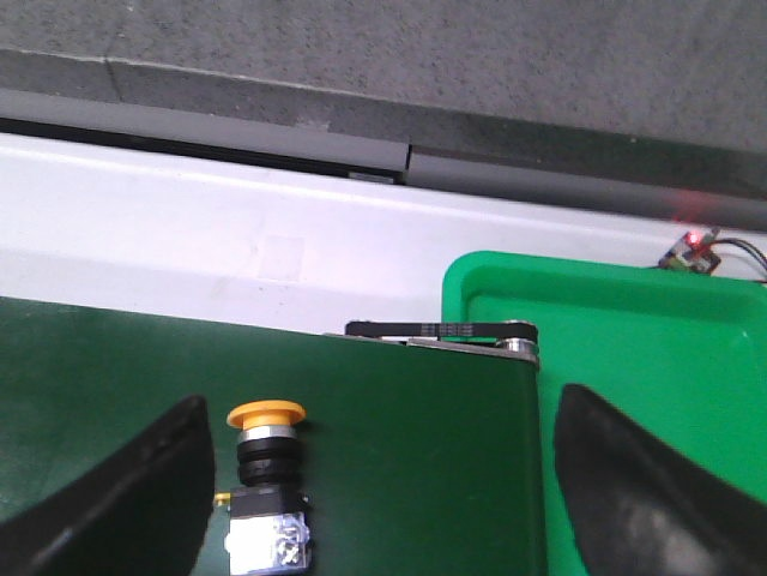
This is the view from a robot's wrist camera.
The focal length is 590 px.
Where does the green tray located at (669, 345) sit laterally compared with the fingertips (millimetres)?
Answer: right by 209 millimetres
Looking down the gripper's axis, how far ahead of the tips is the green tray located at (669, 345) (millimetres)?
Answer: 296 millimetres
